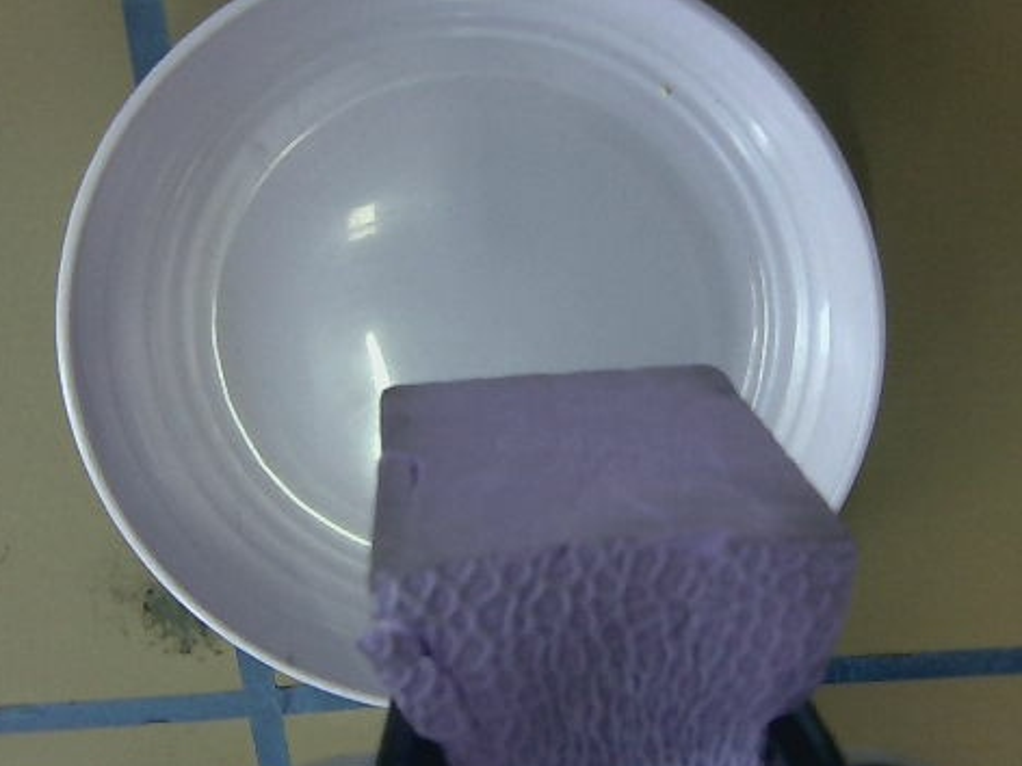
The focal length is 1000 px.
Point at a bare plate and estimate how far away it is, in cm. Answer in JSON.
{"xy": [462, 210], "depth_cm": 25.2}
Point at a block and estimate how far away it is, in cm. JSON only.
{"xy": [605, 645], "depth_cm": 12.2}
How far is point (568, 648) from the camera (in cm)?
12.1
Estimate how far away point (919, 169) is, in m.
0.25
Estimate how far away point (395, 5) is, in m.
0.23
